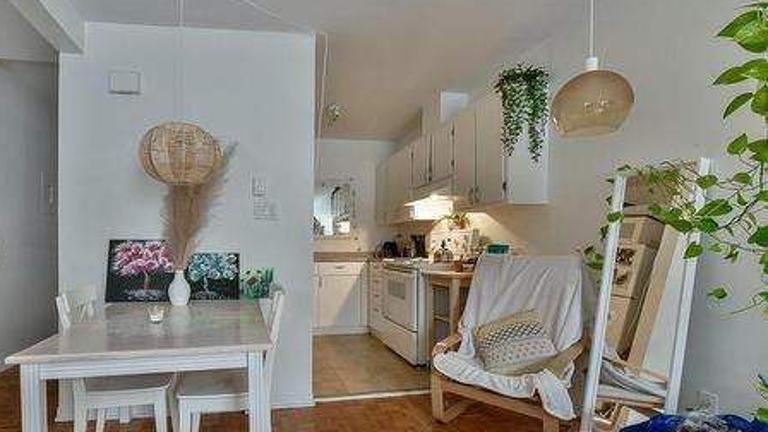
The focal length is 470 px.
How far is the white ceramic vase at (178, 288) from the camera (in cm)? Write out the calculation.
Edge pixels: (179, 269), (179, 307)
Real span ≈ 20.3 cm
Apparent span = 307 - 269 = 38 px
Depth = focal length · real span / apparent span = 470 · 20.3 / 38 = 251.1 cm
